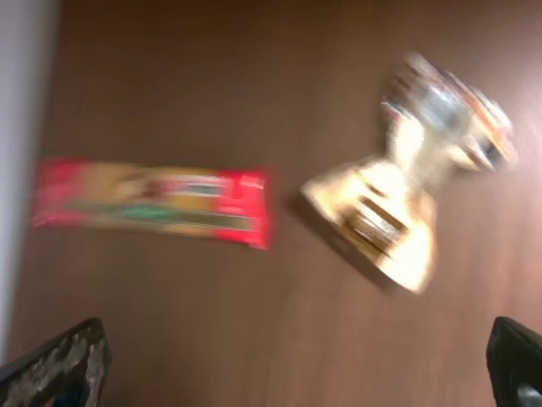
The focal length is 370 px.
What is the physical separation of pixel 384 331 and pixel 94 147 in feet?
1.47

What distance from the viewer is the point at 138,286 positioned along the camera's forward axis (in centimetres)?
50.4

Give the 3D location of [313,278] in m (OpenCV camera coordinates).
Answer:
(0.051, 0.090, 0.437)

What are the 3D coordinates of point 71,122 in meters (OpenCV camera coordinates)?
(-0.277, -0.113, 0.533)

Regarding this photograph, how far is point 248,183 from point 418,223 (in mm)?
192

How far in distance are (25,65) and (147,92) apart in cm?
18.8

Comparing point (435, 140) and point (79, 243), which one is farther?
point (79, 243)

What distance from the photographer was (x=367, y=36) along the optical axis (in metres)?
0.42

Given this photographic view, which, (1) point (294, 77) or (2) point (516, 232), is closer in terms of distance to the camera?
(2) point (516, 232)

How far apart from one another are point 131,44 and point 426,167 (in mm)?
414

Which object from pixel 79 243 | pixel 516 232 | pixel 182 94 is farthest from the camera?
pixel 79 243

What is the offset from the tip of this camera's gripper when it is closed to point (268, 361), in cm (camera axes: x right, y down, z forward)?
(-1.0, 16.0, 35.9)

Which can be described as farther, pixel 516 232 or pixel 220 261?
pixel 220 261

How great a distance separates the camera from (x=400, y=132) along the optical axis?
0.39m

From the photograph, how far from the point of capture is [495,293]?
1.252 ft

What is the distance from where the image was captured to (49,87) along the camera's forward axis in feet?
1.78

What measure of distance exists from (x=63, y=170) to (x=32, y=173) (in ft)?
0.30

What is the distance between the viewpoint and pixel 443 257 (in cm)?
39.6

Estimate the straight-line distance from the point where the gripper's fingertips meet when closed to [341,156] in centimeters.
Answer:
35.3

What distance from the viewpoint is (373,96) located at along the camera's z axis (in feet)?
1.37

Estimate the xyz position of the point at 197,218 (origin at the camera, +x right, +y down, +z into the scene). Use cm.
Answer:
(-8.8, 1.8, 44.9)

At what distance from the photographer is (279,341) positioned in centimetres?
45.0

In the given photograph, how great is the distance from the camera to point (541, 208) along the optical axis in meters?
0.37

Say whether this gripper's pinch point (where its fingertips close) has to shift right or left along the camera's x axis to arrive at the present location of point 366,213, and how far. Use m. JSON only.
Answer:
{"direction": "right", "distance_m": 0.096}

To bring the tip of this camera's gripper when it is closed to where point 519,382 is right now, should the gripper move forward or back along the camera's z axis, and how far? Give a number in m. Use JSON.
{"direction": "back", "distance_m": 0.019}

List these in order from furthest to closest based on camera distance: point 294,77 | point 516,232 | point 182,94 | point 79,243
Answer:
point 79,243
point 182,94
point 294,77
point 516,232

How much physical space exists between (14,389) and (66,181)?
48.6cm
